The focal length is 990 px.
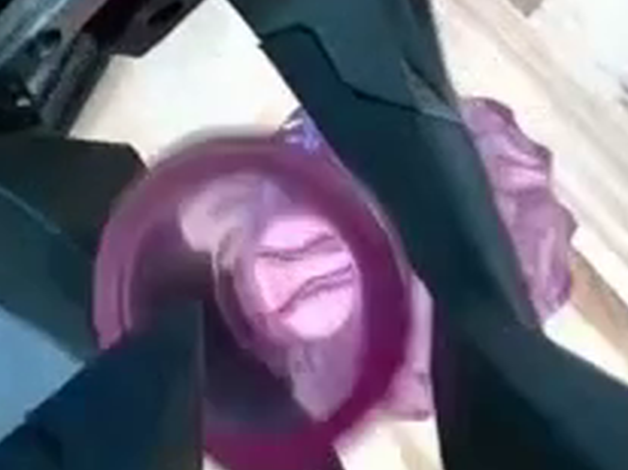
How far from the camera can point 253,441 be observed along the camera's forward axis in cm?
12.2

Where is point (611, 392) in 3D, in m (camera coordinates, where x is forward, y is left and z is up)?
(0.083, -0.024, -0.013)

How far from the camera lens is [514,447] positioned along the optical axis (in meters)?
0.083

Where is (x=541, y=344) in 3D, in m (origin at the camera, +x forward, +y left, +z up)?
(0.093, -0.021, -0.010)

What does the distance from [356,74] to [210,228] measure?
26 millimetres

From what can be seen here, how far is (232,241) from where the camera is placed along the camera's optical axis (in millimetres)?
123

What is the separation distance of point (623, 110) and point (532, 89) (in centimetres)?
3.5

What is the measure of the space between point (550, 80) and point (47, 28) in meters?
0.251

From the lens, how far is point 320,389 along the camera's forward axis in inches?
4.82

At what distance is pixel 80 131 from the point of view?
0.542m

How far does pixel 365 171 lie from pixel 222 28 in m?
0.366

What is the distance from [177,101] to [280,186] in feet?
1.252

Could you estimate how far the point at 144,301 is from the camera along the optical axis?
12.4 centimetres

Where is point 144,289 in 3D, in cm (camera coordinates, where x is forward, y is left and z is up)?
(12.3, 2.2, -0.7)

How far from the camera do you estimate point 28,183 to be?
13.1 centimetres

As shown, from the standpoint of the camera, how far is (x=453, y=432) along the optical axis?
0.098 metres

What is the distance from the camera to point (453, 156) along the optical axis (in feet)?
0.391
